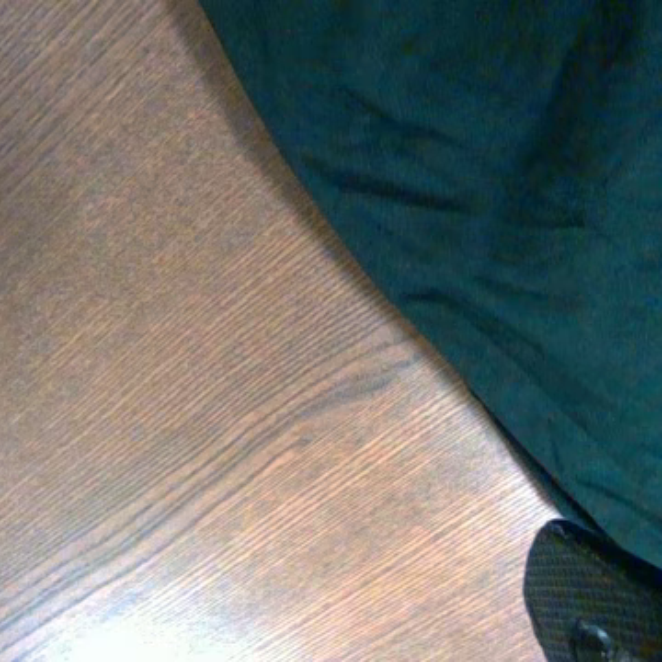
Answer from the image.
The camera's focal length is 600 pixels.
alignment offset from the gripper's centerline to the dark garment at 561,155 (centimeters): 12.3 to the right / 3.6 up
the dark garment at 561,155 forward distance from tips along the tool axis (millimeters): 172
